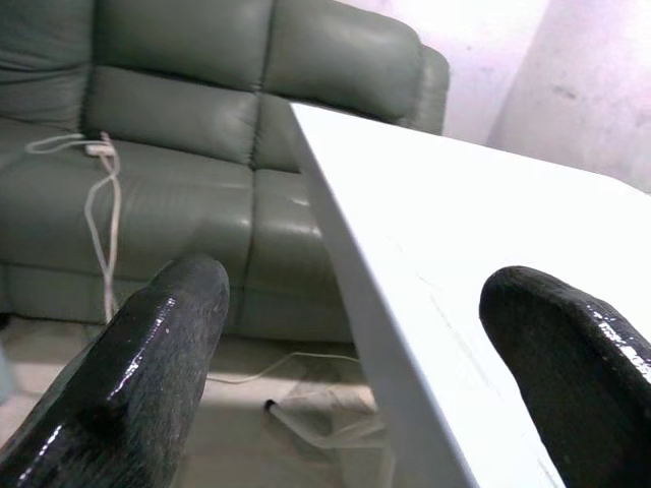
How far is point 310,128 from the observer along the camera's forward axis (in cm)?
57.3

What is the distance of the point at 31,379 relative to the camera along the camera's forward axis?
83.7 cm

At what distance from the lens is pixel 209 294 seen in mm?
87

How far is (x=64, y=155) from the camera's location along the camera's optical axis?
0.89 m

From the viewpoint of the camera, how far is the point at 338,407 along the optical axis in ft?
3.27

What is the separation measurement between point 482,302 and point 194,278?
2.67 inches

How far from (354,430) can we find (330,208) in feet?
2.34

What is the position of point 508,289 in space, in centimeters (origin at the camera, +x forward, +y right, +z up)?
(9.1, 3.9, -1.0)

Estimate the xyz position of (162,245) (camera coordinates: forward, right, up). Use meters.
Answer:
(0.836, -0.344, -0.003)

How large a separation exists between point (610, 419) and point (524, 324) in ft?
0.08

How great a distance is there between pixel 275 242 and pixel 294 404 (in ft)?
1.28

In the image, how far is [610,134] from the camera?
121.4cm

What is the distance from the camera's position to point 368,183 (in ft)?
1.44

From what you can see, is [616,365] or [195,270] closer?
[616,365]

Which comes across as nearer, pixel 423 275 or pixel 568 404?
pixel 568 404

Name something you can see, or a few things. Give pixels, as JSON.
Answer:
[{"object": "green sofa", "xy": [172, 122]}]

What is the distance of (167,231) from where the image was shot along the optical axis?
835mm

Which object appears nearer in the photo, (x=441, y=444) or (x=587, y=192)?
(x=441, y=444)
